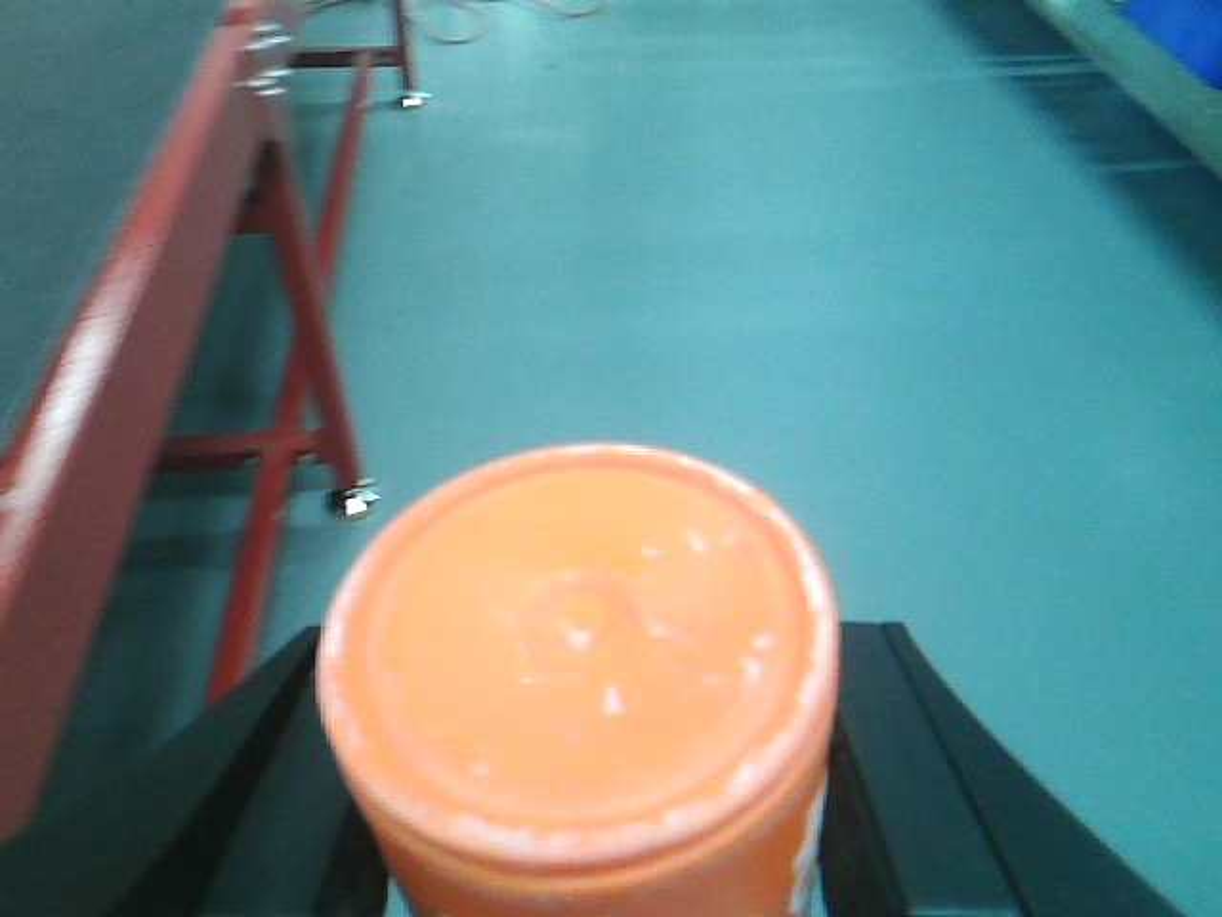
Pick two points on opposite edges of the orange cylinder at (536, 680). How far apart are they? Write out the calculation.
Actual size ~ 5.1 cm
Opposite edges: (319, 680), (835, 680)
Size in the image = 835 - 319 = 516 px
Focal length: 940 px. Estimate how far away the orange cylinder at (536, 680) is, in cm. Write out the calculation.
Distance from the camera = focal length * actual size / size in the image = 940 * 5.1 / 516 = 9.3 cm
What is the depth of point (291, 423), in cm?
156.0
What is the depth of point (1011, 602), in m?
1.402
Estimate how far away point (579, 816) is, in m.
0.083
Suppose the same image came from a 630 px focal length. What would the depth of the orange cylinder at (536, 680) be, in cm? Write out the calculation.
Distance from the camera = focal length * actual size / size in the image = 630 * 5.1 / 516 = 6.2 cm
